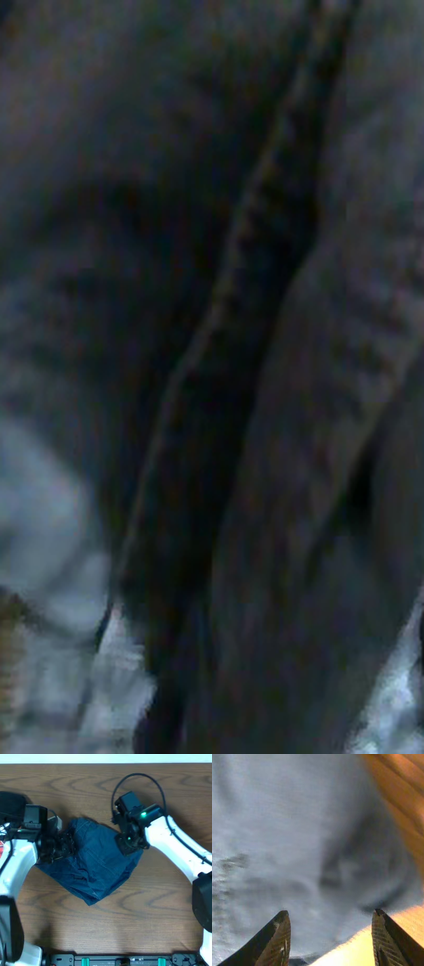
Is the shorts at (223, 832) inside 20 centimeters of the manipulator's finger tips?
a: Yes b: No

a

